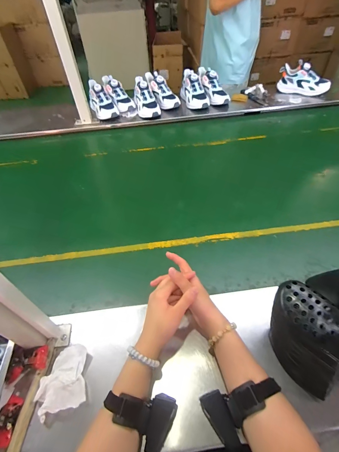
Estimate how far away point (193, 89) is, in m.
1.056
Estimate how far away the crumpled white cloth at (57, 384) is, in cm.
42.4
